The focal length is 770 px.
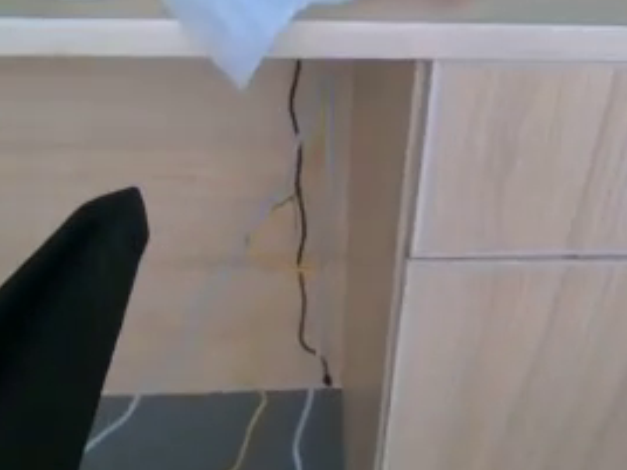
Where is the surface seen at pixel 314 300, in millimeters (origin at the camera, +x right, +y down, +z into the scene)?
(4, 96, 1130)

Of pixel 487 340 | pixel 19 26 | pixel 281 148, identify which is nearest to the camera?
pixel 19 26

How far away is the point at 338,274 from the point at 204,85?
327 millimetres

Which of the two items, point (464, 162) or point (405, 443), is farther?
point (405, 443)

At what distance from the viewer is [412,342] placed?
1.639ft

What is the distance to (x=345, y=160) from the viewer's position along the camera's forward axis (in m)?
0.935

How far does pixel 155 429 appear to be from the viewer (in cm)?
125.6

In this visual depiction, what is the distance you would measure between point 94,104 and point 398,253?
22.92 inches

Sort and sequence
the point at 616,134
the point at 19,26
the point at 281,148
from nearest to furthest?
the point at 19,26 < the point at 616,134 < the point at 281,148

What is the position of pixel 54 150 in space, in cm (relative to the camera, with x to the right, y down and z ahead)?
(-31.0, -10.1, 97.3)

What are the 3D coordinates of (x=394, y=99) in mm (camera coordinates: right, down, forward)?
(48, -79, 452)

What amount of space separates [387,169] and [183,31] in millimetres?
196

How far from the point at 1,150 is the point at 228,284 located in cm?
34.1

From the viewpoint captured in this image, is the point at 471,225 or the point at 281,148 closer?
the point at 471,225

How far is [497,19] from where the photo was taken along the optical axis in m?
0.347

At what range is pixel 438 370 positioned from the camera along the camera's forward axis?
0.521m

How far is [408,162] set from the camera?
0.412 metres

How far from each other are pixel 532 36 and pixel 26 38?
224mm

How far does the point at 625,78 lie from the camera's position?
0.366 m

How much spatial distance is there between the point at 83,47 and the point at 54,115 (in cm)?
61.9

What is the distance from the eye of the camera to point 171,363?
49.32 inches

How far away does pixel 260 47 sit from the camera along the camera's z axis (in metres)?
0.313

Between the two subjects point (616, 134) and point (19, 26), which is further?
point (616, 134)
